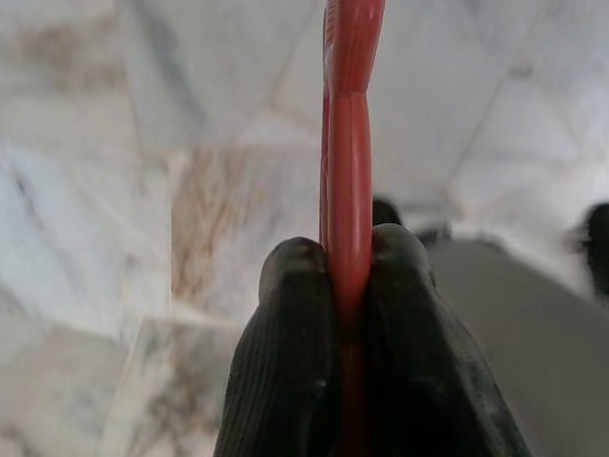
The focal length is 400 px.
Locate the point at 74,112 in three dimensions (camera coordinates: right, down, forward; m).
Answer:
(-0.401, -0.203, 0.697)

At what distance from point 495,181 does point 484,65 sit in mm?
173

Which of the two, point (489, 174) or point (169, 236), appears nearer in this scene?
point (489, 174)

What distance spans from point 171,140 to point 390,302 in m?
0.673

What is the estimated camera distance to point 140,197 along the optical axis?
693 mm

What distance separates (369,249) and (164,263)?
68.0 cm

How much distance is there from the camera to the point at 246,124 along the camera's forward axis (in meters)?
0.648

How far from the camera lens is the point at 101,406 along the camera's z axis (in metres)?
0.758

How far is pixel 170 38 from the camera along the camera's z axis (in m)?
0.652

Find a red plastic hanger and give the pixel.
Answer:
[345, 139]

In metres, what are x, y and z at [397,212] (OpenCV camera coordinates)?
(0.146, -0.025, 0.622)

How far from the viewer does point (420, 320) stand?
0.060m

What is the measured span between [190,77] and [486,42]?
46.2cm

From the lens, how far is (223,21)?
0.635 m

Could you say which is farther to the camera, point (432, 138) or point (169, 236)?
point (169, 236)

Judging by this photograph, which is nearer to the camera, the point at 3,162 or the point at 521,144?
the point at 521,144

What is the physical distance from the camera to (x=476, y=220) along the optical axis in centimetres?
61.3

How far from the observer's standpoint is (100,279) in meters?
0.725
